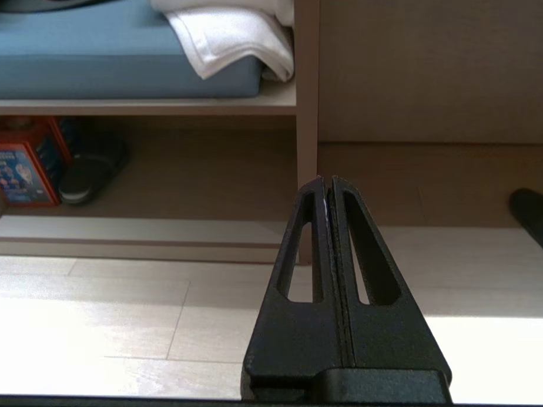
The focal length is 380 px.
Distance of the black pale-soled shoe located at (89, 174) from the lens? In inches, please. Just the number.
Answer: 40.4
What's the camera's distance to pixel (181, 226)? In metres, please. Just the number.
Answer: 0.943
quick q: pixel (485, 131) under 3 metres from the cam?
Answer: yes
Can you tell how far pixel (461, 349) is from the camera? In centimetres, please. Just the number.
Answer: 74.5
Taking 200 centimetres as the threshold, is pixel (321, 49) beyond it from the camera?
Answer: no
